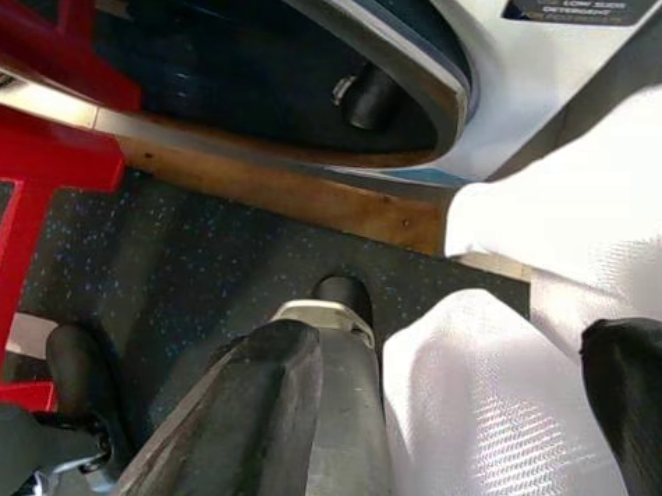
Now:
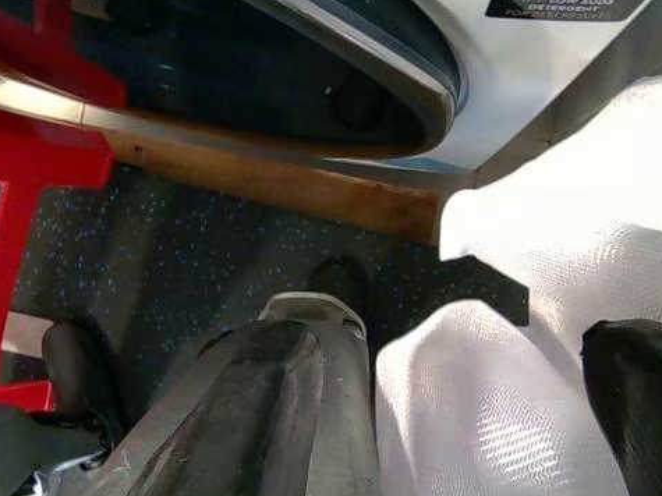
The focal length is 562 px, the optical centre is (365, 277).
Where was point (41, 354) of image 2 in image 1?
[44, 355]
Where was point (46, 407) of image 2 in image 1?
[48, 408]
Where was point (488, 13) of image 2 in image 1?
[504, 14]
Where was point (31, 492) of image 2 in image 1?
[31, 493]
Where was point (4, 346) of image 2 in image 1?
[9, 346]
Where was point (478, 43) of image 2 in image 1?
[492, 47]
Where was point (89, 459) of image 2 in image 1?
[89, 461]
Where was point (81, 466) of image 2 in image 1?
[80, 468]
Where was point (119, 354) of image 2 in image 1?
[122, 357]
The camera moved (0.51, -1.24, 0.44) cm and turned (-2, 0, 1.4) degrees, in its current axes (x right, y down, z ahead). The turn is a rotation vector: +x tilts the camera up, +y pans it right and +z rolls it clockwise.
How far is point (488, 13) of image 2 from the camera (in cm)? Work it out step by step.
Same point in image 1: (504, 14)
Lens distortion: small
Without the rotation = (504, 14) rotated by (2, 0, -1.4) degrees = (500, -14)
Parallax in y = -14 - 13 = -27 px
Pixels from centre = -14 - 277 = -291 px
Depth = (focal length * move down - pixels from centre * move ahead) / parallax = (562 * (-1.24) - (-291) * 0.44) / (-27) = (-696.88 - (-128.04)) / (-27) = -568.84 / (-27) = 21.1 cm
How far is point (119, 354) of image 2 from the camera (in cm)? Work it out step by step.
Same point in image 1: (122, 357)
Lens distortion: small
Without the rotation = (122, 357) rotated by (2, 0, -1.4) degrees = (125, 343)
Parallax in y = 343 - 354 = -11 px
Pixels from centre = 343 - 277 = 66 px
Depth = (focal length * move down - pixels from centre * move ahead) / parallax = (562 * (-1.24) - 66 * 0.44) / (-11) = (-696.88 - 29.04) / (-11) = -725.92 / (-11) = 66.0 cm
